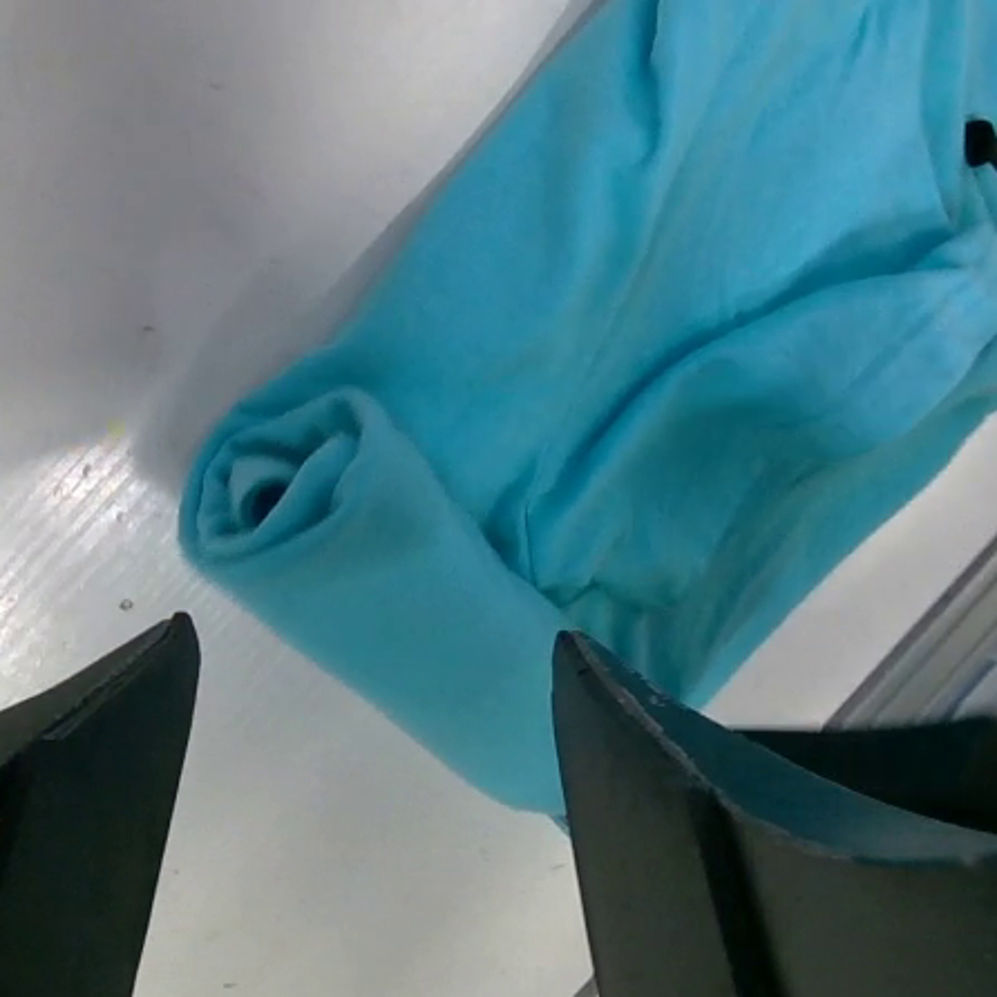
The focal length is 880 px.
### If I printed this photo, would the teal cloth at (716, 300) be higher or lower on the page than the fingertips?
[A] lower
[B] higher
B

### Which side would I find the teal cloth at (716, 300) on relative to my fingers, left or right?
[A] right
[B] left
A

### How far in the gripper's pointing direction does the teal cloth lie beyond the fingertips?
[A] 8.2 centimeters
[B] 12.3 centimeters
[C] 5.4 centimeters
B

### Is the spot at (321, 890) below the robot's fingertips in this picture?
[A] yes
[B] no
A

